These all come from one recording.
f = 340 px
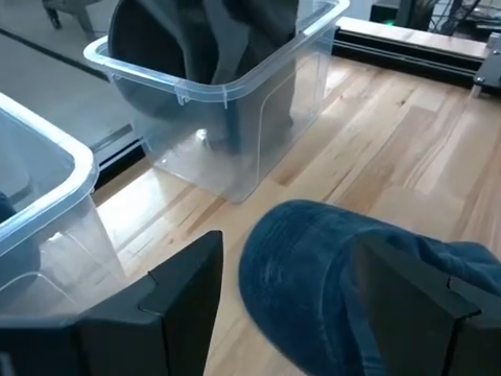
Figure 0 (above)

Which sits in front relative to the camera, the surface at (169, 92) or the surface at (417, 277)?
Comparing the surface at (169, 92) and the surface at (417, 277), the smaller distance from the camera belongs to the surface at (417, 277).
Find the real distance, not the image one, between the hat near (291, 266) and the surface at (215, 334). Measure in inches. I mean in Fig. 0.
The Euclidean distance from the hat near (291, 266) to the surface at (215, 334) measures 3.3 in.
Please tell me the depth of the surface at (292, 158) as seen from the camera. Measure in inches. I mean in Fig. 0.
The surface at (292, 158) has a depth from the camera of 16.7 in.
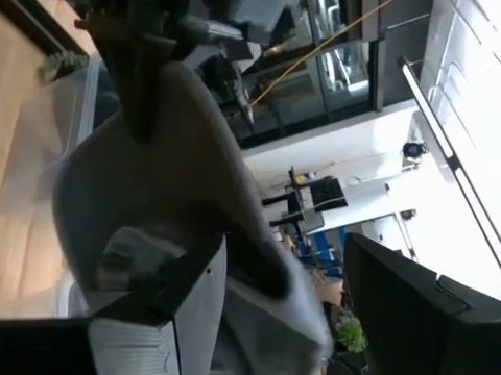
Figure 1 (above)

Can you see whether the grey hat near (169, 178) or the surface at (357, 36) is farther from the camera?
In terms of distance to the camera, between the grey hat near (169, 178) and the surface at (357, 36) the larger belongs to the surface at (357, 36).
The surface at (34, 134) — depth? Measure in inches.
The z-distance from the camera to the surface at (34, 134) is 18.9 in.
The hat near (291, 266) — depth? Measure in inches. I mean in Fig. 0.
The distance from the camera to the hat near (291, 266) is 10.9 in.
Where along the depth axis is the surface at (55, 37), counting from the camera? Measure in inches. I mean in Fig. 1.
The distance between the lens and the surface at (55, 37) is 24.4 in.
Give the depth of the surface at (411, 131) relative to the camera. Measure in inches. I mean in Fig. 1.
In camera coordinates, the surface at (411, 131) has a depth of 206.4 in.
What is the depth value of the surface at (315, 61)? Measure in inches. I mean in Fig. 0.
The z-distance from the camera to the surface at (315, 61) is 15.3 in.
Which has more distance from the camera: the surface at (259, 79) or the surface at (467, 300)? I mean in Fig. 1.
As for the surface at (467, 300) and the surface at (259, 79), the farther away is the surface at (259, 79).
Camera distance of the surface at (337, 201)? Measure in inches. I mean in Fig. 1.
The camera sees the surface at (337, 201) at a depth of 142.0 in.
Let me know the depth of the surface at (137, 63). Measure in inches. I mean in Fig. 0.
The surface at (137, 63) has a depth from the camera of 13.1 in.
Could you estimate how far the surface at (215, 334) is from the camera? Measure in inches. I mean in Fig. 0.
From the lens, the surface at (215, 334) is about 10.9 in away.
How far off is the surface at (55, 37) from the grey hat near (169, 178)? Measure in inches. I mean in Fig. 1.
In the real scene, the grey hat near (169, 178) and the surface at (55, 37) are separated by 22.9 in, point to point.
